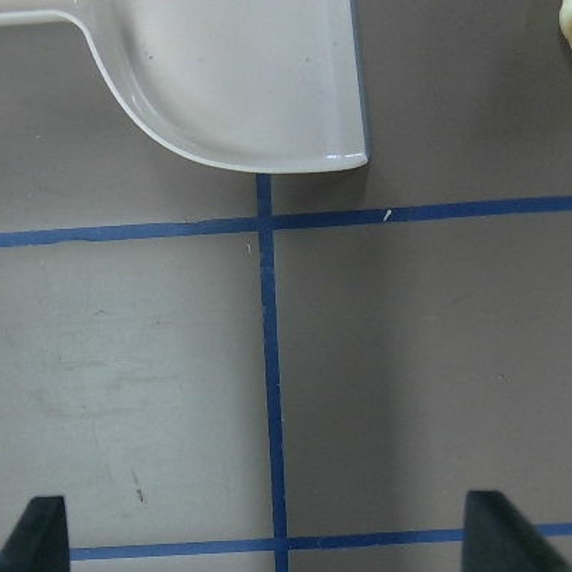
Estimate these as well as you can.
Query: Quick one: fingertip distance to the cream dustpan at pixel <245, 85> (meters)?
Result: 0.336
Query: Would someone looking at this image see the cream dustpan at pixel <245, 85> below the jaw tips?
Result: no
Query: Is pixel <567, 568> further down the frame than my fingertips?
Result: yes
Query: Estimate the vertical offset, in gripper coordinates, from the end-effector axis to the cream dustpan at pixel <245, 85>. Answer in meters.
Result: 0.143 up
